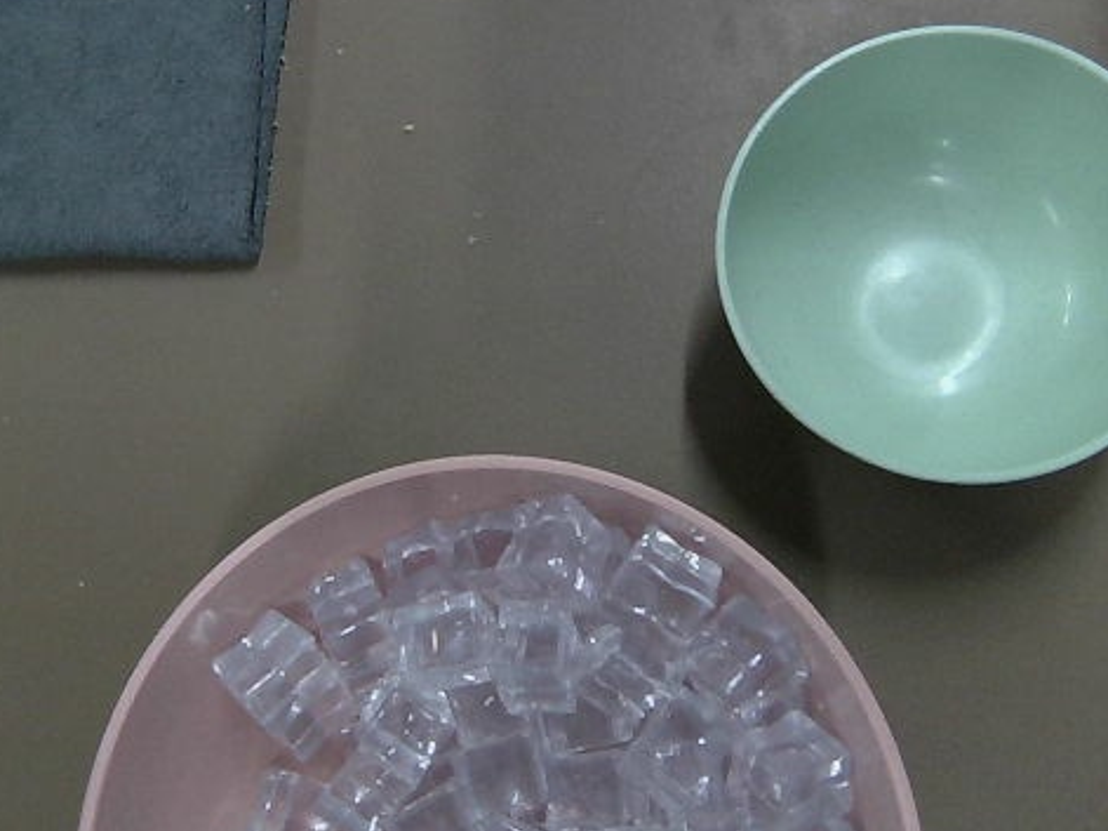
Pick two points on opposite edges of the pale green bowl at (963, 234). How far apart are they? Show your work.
Real span: about 13.5 cm
Edges: (965, 27), (965, 481)
Apparent span = 481 - 27 = 454 px
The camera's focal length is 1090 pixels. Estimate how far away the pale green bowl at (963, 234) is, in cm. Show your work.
Distance from the camera = focal length * real span / apparent span = 1090 * 13.5 / 454 = 32.4 cm
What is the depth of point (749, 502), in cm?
35.6
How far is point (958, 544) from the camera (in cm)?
34.5
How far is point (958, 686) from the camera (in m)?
0.336
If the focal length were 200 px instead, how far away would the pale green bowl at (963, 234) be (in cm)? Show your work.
Distance from the camera = focal length * real span / apparent span = 200 * 13.5 / 454 = 5.9 cm
